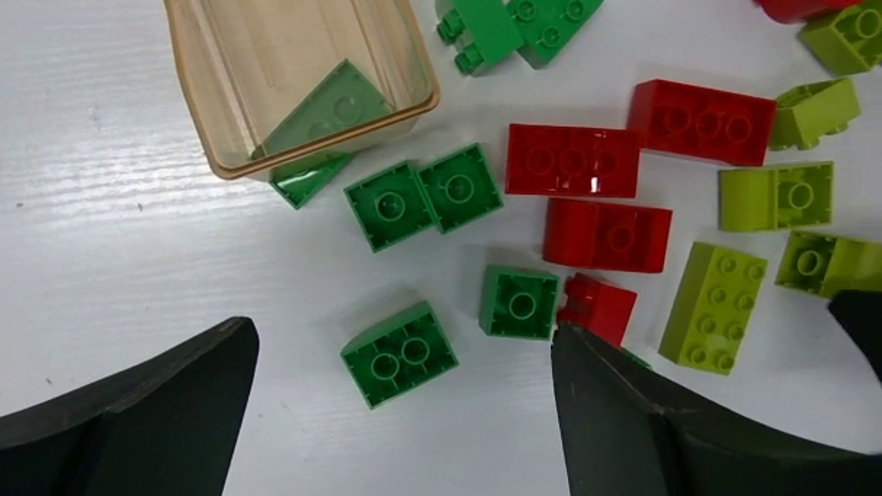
Operator: As the camera sees it, are both 'the gripper isn't right of the curved green brick at (x=783, y=197)' and 'the curved green brick at (x=783, y=197) isn't left of the gripper' true?
(A) no
(B) yes
Robot: B
Operator: Turning the picture 90 degrees anticlockwise into portrait, which half would hold the curved green brick at (x=783, y=197), the top or bottom?
(A) bottom
(B) top
Robot: B
